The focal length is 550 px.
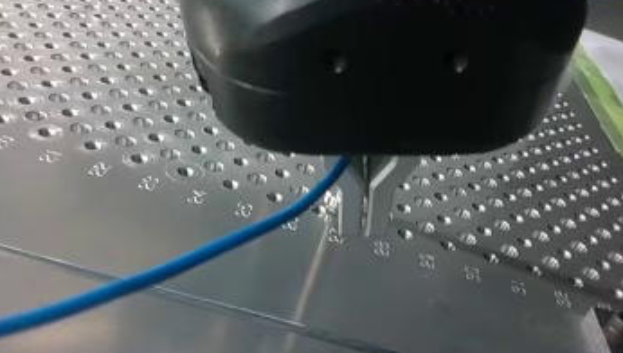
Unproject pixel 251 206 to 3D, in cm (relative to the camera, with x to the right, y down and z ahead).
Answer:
(-2.5, 1.2, 22.9)

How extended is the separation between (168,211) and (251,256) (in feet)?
0.12

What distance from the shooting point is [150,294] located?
0.18m

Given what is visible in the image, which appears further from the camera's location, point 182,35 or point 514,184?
point 182,35

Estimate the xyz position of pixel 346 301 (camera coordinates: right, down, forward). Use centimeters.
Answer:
(1.3, 4.5, 19.6)

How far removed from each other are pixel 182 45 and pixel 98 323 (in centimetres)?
22.6

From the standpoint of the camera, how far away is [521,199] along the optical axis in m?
0.29

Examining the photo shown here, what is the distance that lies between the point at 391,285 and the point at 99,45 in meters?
0.23

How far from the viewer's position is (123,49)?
32.3 centimetres

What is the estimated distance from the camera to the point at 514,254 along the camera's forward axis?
0.820 ft

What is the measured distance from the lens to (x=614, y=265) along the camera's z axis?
0.858 feet

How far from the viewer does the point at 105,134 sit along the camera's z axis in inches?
9.71

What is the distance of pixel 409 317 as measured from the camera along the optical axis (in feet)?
0.65

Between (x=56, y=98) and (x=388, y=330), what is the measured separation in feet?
0.62

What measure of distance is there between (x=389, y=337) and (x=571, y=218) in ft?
0.51

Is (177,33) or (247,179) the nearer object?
(247,179)

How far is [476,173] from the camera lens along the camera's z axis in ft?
1.00

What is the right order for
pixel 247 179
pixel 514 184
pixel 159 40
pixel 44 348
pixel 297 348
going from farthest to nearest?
pixel 159 40 → pixel 514 184 → pixel 247 179 → pixel 297 348 → pixel 44 348

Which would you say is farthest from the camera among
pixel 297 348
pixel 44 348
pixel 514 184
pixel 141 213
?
pixel 514 184

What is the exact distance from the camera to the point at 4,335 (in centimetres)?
15.0

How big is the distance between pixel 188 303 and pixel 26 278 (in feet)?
0.16

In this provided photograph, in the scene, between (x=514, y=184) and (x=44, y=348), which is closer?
(x=44, y=348)

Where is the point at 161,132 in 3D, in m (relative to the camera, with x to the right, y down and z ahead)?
(-0.070, -0.021, 0.259)
